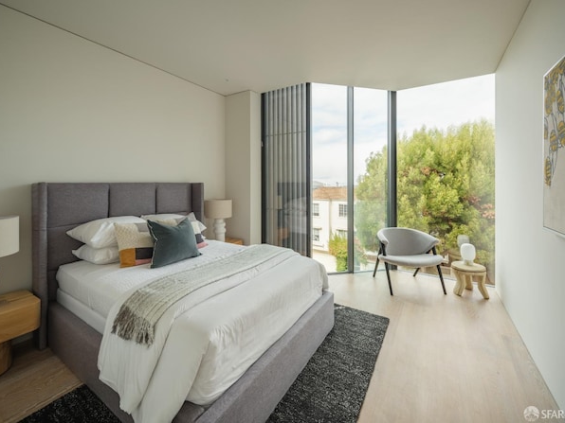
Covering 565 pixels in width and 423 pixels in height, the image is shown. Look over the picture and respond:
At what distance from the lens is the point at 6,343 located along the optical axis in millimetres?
1914

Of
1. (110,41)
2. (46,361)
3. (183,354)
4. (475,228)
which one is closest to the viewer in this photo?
(183,354)

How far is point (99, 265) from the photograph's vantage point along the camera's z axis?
222cm

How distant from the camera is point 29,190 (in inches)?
88.4

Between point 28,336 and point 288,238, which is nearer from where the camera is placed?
point 28,336

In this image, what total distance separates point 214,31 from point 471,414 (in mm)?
3426

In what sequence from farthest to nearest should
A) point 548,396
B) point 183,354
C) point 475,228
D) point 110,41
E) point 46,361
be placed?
point 475,228, point 110,41, point 46,361, point 548,396, point 183,354

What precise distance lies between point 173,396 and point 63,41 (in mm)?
3054

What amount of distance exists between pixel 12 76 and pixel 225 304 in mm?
2532

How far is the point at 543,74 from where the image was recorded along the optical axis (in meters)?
1.80

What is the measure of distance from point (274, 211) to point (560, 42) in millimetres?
3261

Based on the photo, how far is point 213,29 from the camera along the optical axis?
7.89 feet

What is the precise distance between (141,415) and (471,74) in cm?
443

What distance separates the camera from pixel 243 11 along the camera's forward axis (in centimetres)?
216

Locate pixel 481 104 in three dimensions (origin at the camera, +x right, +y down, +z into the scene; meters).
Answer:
(2.52, -1.36, 3.35)

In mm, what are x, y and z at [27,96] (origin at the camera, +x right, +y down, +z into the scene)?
(-2116, -958, 2215)

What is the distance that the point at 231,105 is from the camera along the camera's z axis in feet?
13.2

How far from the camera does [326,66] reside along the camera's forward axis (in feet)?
10.0

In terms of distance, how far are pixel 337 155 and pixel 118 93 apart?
283 cm

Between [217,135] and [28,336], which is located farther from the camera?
[217,135]

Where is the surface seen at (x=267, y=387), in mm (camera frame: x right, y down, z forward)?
(-80, 966, 1455)

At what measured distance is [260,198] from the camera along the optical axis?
4.14m

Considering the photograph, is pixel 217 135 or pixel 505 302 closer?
pixel 505 302
